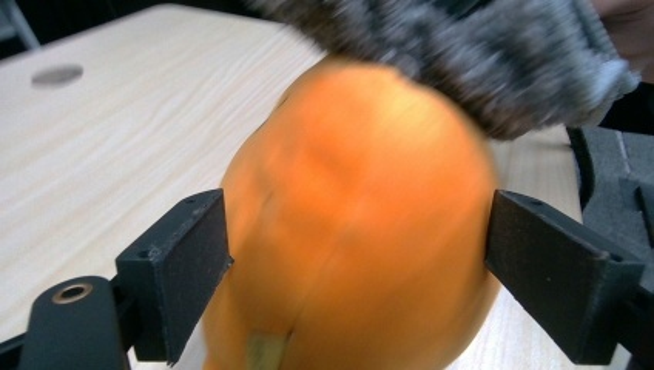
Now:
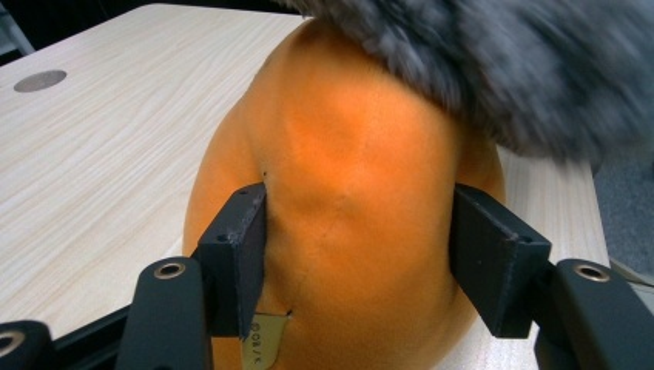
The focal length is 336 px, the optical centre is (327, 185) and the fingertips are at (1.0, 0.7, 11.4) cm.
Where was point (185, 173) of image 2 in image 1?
[203, 178]
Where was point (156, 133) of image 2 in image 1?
[175, 136]
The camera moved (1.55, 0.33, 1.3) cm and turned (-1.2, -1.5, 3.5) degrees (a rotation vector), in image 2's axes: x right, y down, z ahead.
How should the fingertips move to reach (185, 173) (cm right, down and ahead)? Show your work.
In image 1: (203, 178)
Lens distortion: small
With the camera's turn undone = (203, 178) rotated by (1.2, 1.5, -3.5) degrees = (212, 178)
Parallax in x = 212 - 185 = 27 px
Pixels from centre = 212 - 327 = -115 px
Depth = (focal length * move right - pixels from centre * move ahead) / parallax = (336 * 1.55 - (-115) * 1.3) / 27 = (520.8 - (-149.5)) / 27 = 670.3 / 27 = 24.8 cm
Right of the camera = (x - centre x) * depth / focal length = (185 - 327) * 24.8 / 336 = -10.5 cm
Down from the camera = (y - centre y) * depth / focal length = (173 - 185) * 24.8 / 336 = -0.9 cm
From the fingertips = (right, down, depth) - fingertips = (-10.5, -0.9, 24.8) - (1.0, 0.7, 11.4) = (-11.5, -1.6, 13.4) cm
Between the fingers? no
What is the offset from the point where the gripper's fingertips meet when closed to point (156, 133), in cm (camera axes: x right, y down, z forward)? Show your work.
In image 1: (175, 136)
Lens distortion: small
With the camera's turn undone = (175, 136) rotated by (1.2, 1.5, -3.5) degrees = (182, 138)
Parallax in x = 182 - 156 = 26 px
Pixels from centre = 182 - 327 = -145 px
Depth = (focal length * move right - pixels from centre * move ahead) / parallax = (336 * 1.55 - (-145) * 1.3) / 26 = (520.8 - (-188.5)) / 26 = 709.3 / 26 = 27.3 cm
Right of the camera = (x - centre x) * depth / focal length = (156 - 327) * 27.3 / 336 = -13.9 cm
Down from the camera = (y - centre y) * depth / focal length = (133 - 185) * 27.3 / 336 = -4.2 cm
From the fingertips = (right, down, depth) - fingertips = (-13.9, -4.2, 27.3) - (1.0, 0.7, 11.4) = (-14.9, -4.9, 15.9) cm
Between the fingers? no
